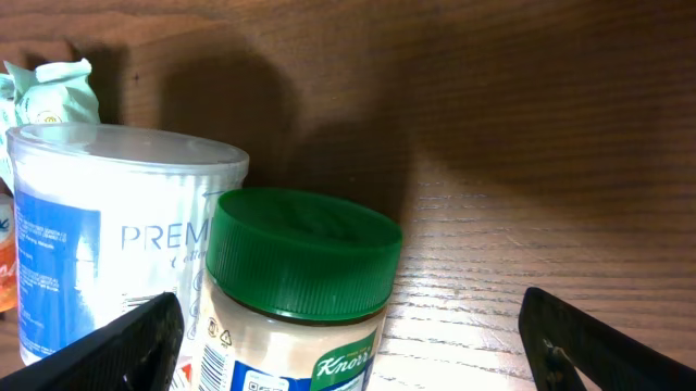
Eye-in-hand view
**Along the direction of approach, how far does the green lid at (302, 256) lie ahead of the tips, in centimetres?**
0.8 cm.

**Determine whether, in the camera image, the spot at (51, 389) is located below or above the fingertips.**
Below.

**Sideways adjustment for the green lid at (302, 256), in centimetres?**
1.1 cm to the left.

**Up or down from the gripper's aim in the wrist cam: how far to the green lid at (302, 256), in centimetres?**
1.6 cm up.

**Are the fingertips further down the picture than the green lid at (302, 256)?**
Yes.

